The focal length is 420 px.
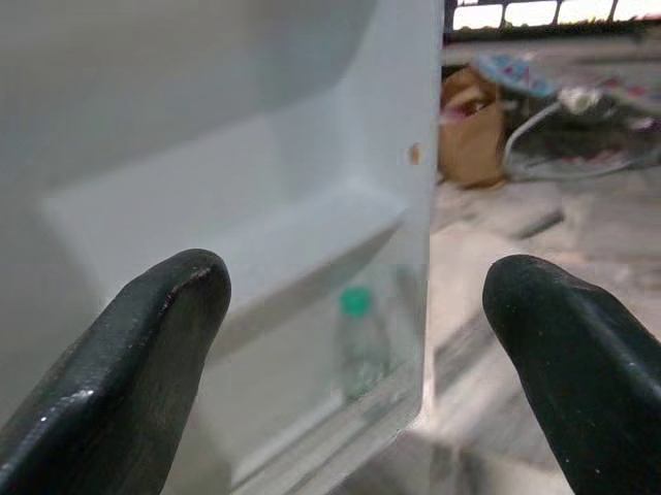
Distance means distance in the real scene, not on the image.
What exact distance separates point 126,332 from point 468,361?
93.7 centimetres

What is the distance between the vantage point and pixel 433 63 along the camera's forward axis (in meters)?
0.289

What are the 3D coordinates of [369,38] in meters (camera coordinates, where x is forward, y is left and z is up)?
(0.302, -0.026, 0.150)

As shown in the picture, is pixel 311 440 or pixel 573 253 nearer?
pixel 311 440

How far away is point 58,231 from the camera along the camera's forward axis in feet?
0.827

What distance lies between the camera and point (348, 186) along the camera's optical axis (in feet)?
1.228

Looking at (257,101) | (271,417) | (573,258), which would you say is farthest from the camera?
(573,258)

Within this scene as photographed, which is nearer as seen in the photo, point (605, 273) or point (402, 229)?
point (402, 229)

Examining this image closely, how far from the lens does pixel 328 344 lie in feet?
1.458

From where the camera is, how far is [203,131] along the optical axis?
0.282 m

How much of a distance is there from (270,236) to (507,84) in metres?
1.123

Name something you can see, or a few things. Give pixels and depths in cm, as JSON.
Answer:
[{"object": "small green-capped bottle", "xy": [355, 335], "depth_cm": 45.7}]

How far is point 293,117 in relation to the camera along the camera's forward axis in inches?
12.59

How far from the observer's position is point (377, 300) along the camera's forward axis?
445 millimetres

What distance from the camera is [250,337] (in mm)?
377

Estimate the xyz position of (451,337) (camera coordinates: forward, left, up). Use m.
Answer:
(0.960, -0.271, -0.207)

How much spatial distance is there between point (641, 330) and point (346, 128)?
30.9 cm

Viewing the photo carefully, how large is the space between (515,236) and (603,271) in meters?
0.229
